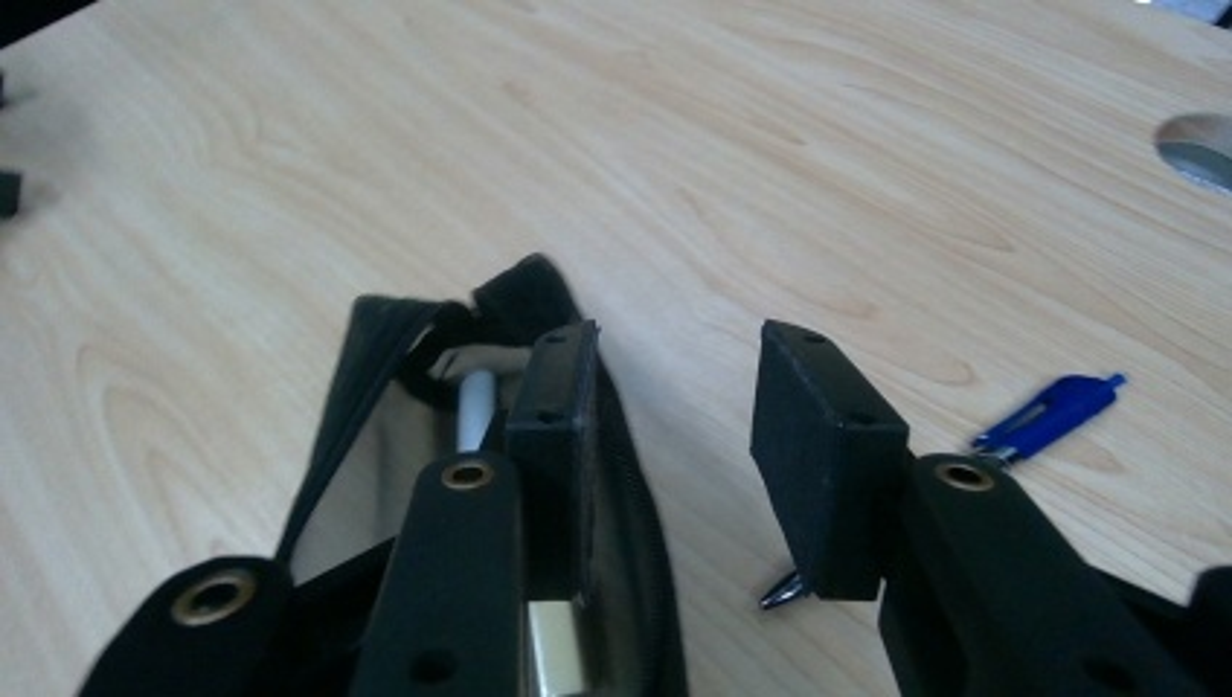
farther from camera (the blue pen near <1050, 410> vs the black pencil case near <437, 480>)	The blue pen.
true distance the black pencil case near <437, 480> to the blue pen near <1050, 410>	21 cm.
